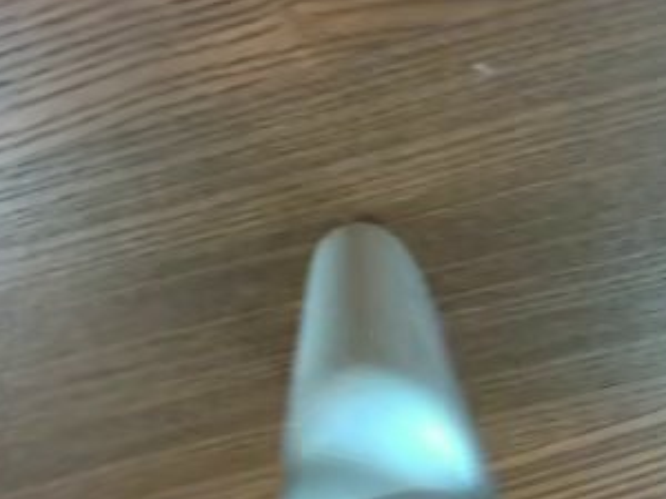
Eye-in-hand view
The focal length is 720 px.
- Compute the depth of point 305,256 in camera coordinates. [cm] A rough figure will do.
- About 19 cm.
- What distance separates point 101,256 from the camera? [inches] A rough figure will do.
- About 7 in.
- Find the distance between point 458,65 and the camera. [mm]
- About 171 mm.
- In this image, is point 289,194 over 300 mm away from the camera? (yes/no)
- No.
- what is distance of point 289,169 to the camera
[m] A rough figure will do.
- About 0.18 m.
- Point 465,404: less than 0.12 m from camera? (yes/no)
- No.
